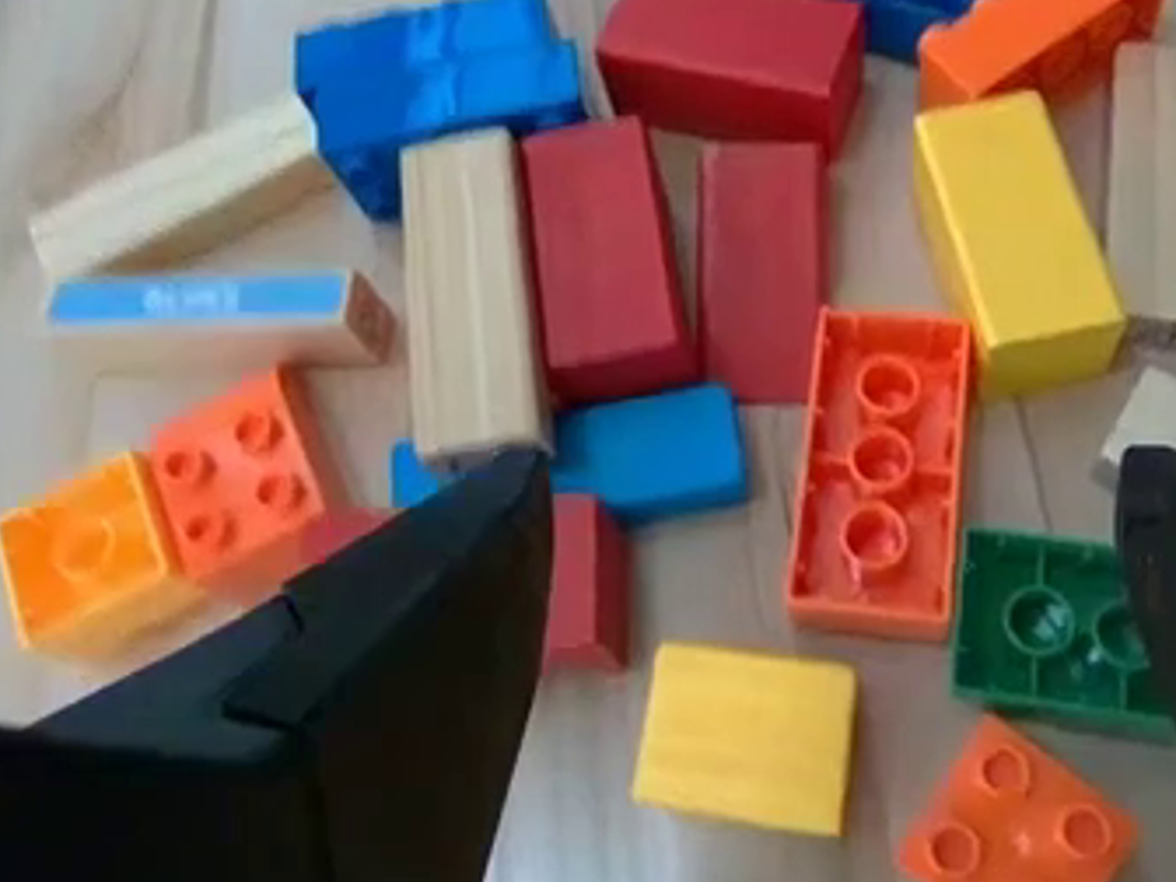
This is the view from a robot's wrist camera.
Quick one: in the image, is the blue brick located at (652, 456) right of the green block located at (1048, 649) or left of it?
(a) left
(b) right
a
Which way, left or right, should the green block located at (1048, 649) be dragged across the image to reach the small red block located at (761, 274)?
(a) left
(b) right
a
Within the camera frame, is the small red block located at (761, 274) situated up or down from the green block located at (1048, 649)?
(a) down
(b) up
b
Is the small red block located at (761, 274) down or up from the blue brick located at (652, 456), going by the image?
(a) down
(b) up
b
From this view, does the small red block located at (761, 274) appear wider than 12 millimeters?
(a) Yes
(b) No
a
